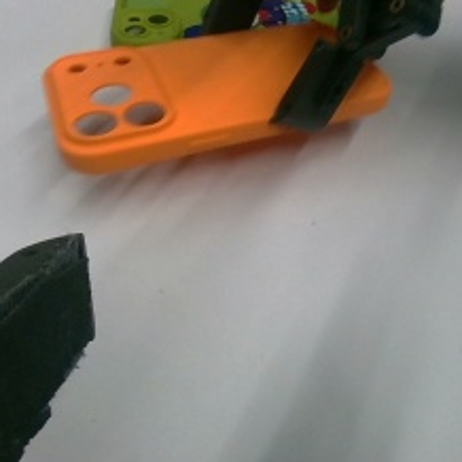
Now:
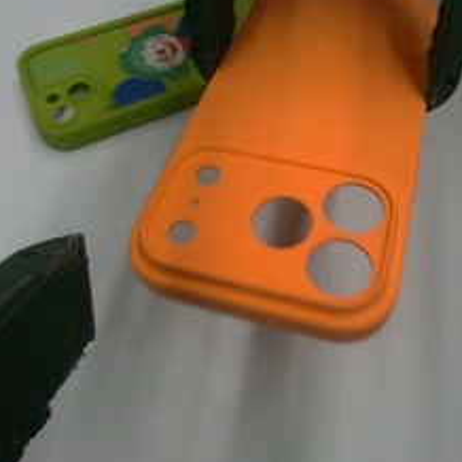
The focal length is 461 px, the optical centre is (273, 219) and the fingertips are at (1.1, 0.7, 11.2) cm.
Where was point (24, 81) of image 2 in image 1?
[117, 2]
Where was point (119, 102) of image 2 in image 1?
[187, 36]
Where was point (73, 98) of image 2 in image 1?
[150, 23]
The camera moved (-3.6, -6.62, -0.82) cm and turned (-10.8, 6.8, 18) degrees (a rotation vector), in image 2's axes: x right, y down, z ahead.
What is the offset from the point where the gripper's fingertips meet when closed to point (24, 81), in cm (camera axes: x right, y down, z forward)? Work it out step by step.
In image 1: (117, 2)
Lens distortion: small
Corrected for the turn = (117, 2) rotated by (10.8, -6.8, -18) degrees = (-54, -51)
Parallax in y = -51 - 81 = -132 px
Pixels from centre = -51 - 219 = -270 px
Depth = (focal length × move down - pixels from centre × move ahead) / parallax = (461 × (-6.62) - (-270) × (-0.82)) / (-132) = (-3051.82 - 221.4) / (-132) = -3273.22 / (-132) = 24.8 cm
Right of the camera = (x - centre x) × depth / focal length = (24 - 273) × 24.8 / 461 = -13.4 cm
Down from the camera = (y - centre y) × depth / focal length = (81 - 219) × 24.8 / 461 = -7.4 cm
Offset = (right, down, depth) - fingertips = (-13.4, -7.4, 24.8) - (1.1, 0.7, 11.2) = (-14.5, -8.1, 13.6) cm
Is that point where the fingertips would close? no
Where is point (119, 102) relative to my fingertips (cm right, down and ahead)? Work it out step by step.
In image 1: (187, 36)
Lens distortion: small
Corrected for the turn = (187, 36) rotated by (10.8, -6.8, -18) degrees = (43, -31)
Parallax in y = -31 - 102 = -133 px
Pixels from centre = -31 - 219 = -250 px
Depth = (focal length × move down - pixels from centre × move ahead) / parallax = (461 × (-6.62) - (-250) × (-0.82)) / (-133) = (-3051.82 - 205) / (-133) = -3256.82 / (-133) = 24.5 cm
Right of the camera = (x - centre x) × depth / focal length = (119 - 273) × 24.5 / 461 = -8.2 cm
Down from the camera = (y - centre y) × depth / focal length = (102 - 219) × 24.5 / 461 = -6.2 cm
Offset = (right, down, depth) - fingertips = (-8.2, -6.2, 24.5) - (1.1, 0.7, 11.2) = (-9.3, -6.9, 13.3) cm
Is that point where the fingertips would close? no
